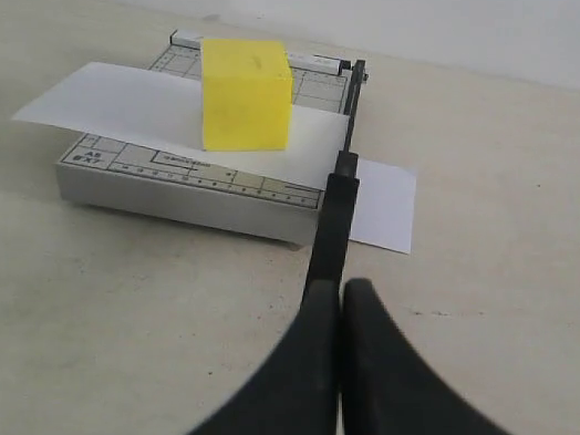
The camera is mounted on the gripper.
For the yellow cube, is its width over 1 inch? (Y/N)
Y.
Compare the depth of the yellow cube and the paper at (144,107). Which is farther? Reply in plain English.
That would be the paper.
